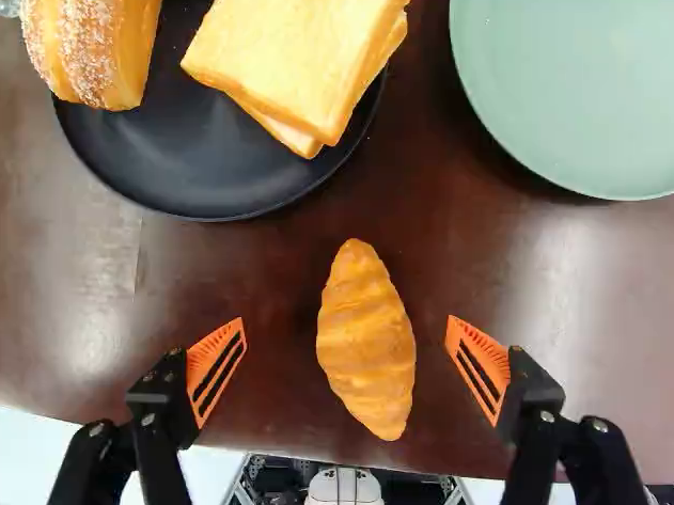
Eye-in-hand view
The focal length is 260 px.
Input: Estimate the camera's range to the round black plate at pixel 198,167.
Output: 20.1 cm.
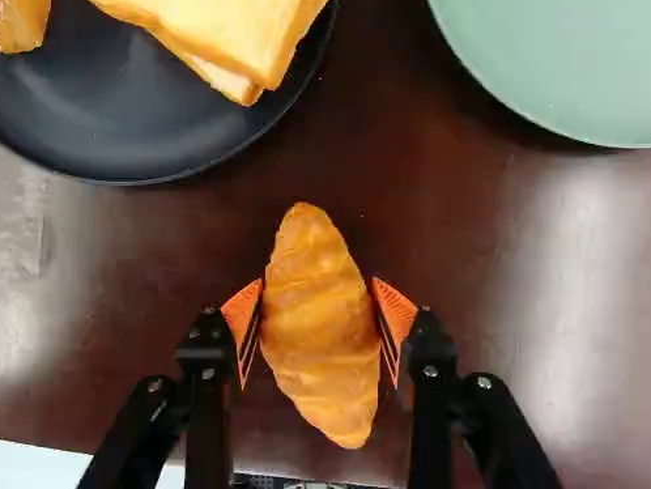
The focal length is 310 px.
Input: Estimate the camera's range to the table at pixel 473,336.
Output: 20.5 cm.
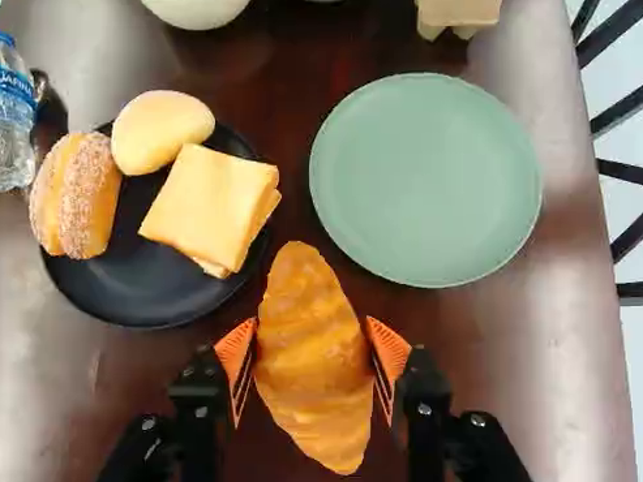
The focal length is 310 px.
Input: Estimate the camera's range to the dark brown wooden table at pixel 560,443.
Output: 29.7 cm.
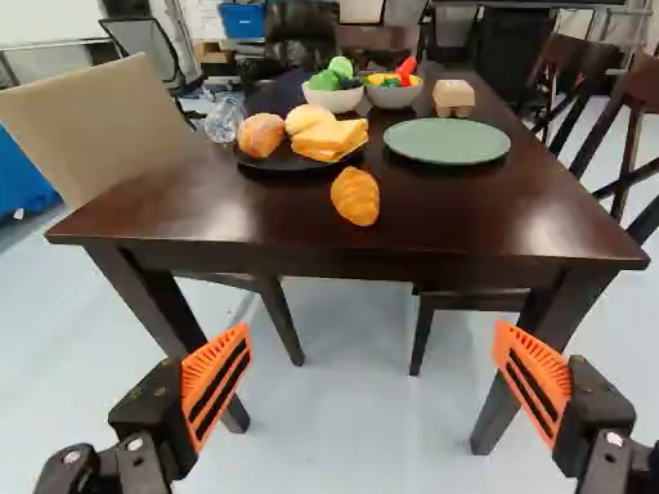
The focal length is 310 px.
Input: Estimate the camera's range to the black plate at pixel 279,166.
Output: 56.3 cm.
